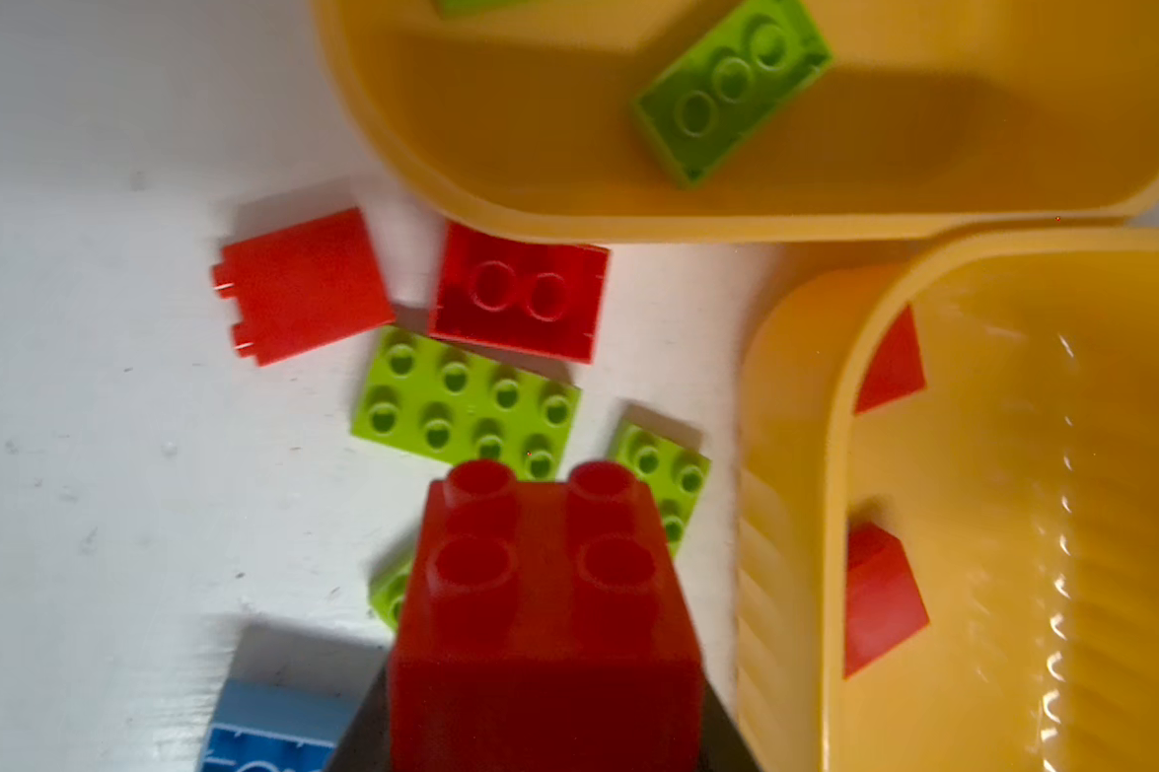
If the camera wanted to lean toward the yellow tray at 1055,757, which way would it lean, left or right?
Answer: right
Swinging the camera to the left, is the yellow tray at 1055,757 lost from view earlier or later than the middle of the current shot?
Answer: earlier
